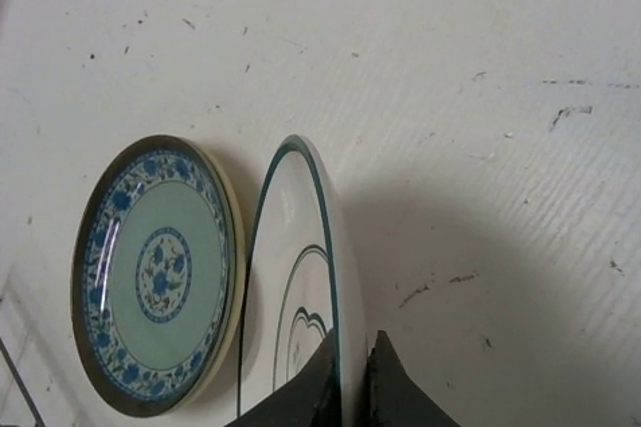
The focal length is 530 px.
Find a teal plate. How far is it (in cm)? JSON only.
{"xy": [156, 265], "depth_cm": 29.4}
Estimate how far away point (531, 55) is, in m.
0.189
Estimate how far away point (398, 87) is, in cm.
22.1
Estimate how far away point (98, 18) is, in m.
0.379
